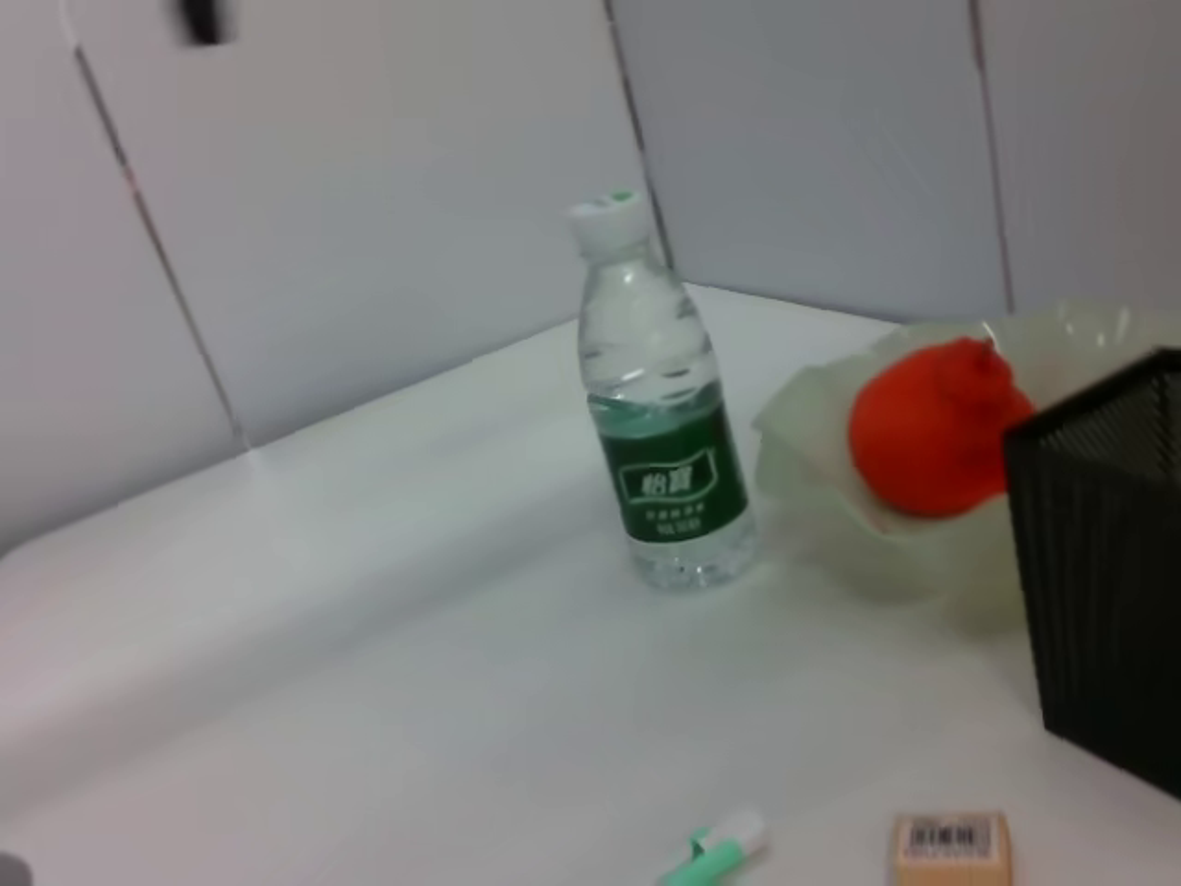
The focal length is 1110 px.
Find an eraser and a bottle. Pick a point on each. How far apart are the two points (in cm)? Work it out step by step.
Eraser: pixel (942, 850), depth ≈ 32.0 cm
Bottle: pixel (646, 351), depth ≈ 46.9 cm
Gap across the image ≈ 17.3 cm
Depth gap = 46.9 − 32.0 = 14.9 cm
Straight-line distance = √(gap across the image² + depth gap²) = √(17.3² + 14.9²) = 22.8 cm
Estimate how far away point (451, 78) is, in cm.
90.6
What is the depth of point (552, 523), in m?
0.62
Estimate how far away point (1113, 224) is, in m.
0.58
